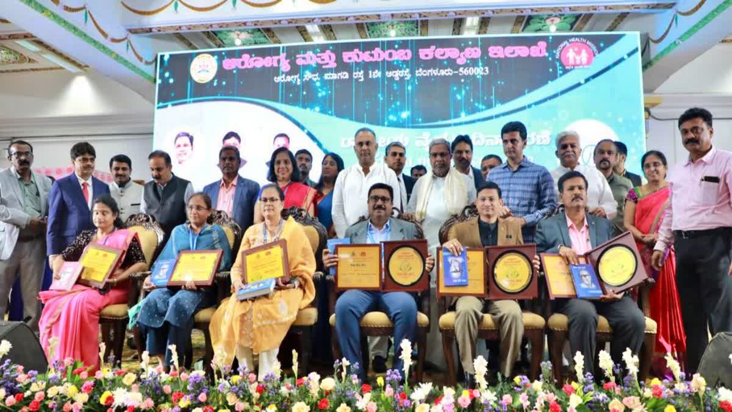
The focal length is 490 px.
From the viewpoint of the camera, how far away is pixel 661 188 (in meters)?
3.62

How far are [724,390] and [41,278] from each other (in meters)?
4.89

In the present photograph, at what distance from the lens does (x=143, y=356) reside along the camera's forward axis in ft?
4.98

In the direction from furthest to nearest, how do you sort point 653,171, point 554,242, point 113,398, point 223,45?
1. point 223,45
2. point 653,171
3. point 554,242
4. point 113,398

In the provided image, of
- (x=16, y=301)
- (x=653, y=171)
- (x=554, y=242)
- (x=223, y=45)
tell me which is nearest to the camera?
(x=554, y=242)

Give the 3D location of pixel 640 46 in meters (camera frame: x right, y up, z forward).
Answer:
(3.88, 2.26, 6.87)

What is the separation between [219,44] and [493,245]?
623 cm

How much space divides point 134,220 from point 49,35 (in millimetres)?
3339

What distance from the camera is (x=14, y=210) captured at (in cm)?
405

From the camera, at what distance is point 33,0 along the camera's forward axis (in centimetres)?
498

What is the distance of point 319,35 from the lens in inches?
290

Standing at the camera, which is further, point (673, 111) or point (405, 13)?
point (673, 111)

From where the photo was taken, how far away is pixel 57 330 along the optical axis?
10.2 ft

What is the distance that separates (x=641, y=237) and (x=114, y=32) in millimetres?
6421

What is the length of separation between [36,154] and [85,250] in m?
8.29

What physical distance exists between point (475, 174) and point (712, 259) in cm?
207

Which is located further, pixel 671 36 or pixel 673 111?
pixel 673 111

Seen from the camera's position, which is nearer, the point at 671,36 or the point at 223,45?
the point at 671,36

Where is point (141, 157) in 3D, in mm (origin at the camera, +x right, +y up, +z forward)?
(-4562, 978, 9859)

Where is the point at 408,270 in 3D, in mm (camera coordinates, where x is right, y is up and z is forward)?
(266, -406, 3051)

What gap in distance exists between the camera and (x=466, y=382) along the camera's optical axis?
9.12ft

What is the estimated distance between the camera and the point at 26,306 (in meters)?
4.24

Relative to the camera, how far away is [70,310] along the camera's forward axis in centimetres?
310
